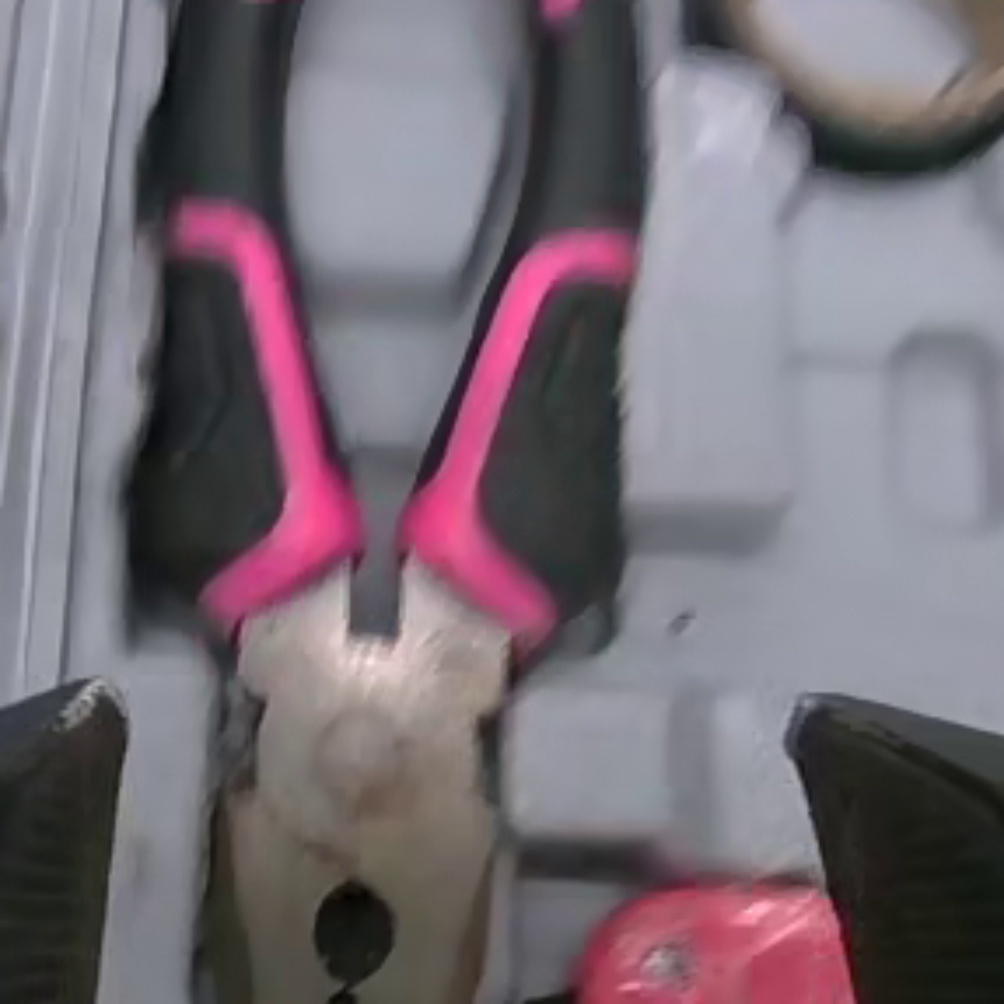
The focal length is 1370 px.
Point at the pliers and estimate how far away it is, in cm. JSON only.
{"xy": [355, 837], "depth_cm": 13.1}
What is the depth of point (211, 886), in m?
0.13
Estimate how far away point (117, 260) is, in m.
0.14
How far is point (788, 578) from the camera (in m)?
0.15
